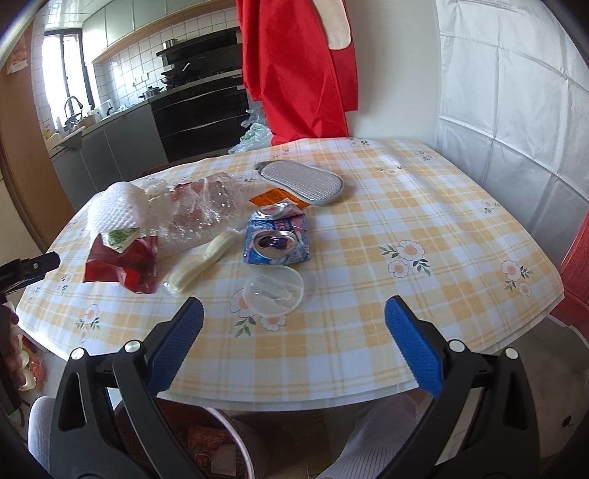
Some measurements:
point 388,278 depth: 0.243 meters.
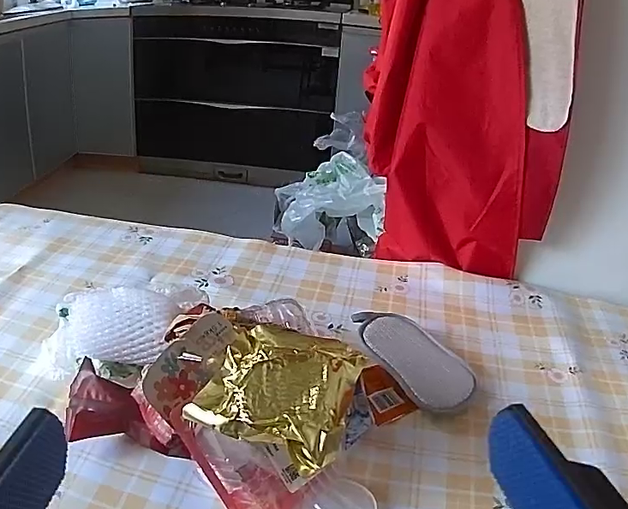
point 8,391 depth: 0.509 meters.
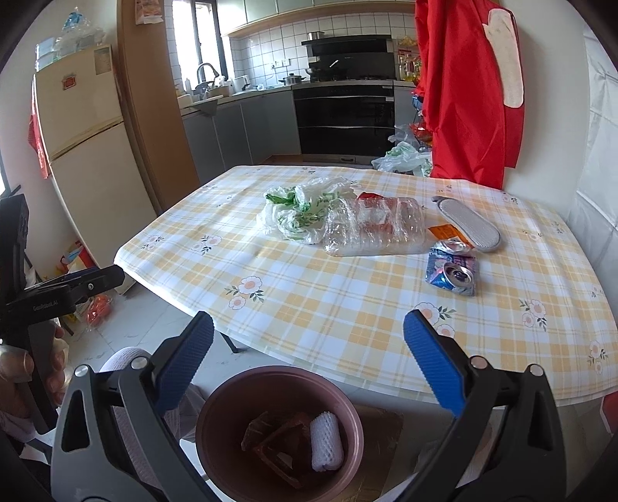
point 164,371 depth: 0.062 meters.
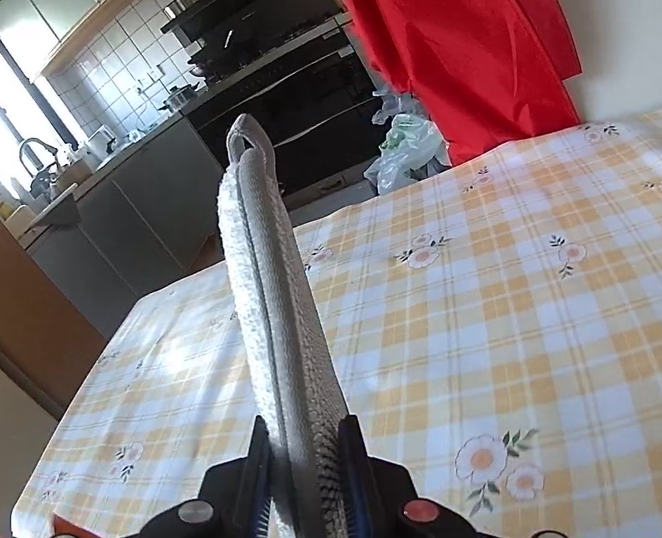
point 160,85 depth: 2.503 meters.
